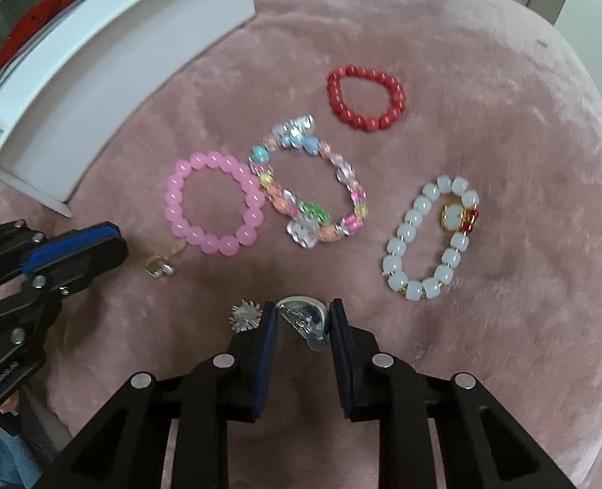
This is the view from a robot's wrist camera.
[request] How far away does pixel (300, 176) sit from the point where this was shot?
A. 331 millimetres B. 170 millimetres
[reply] B
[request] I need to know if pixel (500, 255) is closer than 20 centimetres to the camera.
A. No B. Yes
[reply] B
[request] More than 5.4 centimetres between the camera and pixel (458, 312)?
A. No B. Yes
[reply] B
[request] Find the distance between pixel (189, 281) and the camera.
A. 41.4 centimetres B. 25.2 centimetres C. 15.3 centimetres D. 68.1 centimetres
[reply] C
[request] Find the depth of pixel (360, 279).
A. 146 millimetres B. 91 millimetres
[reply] A
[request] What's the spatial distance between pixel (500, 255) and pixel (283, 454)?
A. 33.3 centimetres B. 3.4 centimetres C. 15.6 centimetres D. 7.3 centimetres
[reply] C
